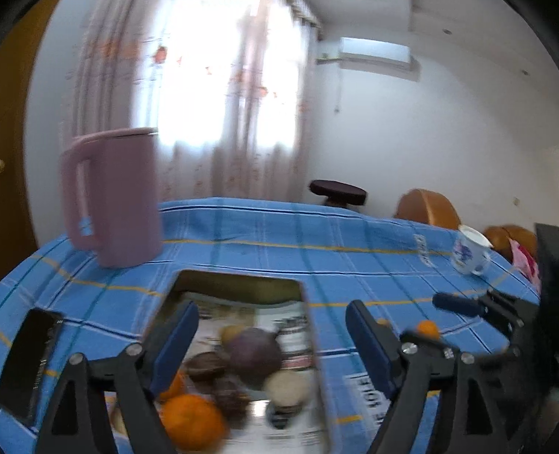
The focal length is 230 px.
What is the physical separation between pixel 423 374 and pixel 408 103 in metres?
2.754

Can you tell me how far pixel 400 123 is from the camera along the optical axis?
205.6 cm

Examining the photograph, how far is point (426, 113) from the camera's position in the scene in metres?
1.878

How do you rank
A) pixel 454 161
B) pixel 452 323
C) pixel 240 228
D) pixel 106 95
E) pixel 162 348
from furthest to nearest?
pixel 454 161
pixel 106 95
pixel 240 228
pixel 452 323
pixel 162 348

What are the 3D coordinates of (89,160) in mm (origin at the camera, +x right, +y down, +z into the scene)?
(-256, -98, 213)

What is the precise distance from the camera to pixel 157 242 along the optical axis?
1.115ft

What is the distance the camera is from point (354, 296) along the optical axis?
0.303 metres

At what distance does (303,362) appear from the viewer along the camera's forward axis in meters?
0.188

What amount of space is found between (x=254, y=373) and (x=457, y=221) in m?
1.552

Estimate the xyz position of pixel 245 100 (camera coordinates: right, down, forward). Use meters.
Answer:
(-0.214, -0.845, 1.312)

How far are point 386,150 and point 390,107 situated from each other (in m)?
0.518

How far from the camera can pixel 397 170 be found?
7.305 feet

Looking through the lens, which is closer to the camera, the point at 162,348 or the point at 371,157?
the point at 162,348

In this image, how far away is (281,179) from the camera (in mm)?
2179

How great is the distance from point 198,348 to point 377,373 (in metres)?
0.180

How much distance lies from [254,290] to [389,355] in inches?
8.02

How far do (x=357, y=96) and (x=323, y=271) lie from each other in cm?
253.8

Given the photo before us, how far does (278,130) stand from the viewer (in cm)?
196.1

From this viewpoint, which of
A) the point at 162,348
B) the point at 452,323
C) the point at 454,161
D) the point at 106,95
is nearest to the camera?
the point at 162,348

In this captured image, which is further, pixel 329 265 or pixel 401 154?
pixel 401 154

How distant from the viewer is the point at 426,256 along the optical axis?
1.499ft

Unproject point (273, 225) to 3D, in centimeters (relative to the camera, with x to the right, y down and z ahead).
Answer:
(-1.1, -0.3, 43.7)

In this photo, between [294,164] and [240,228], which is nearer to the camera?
[240,228]
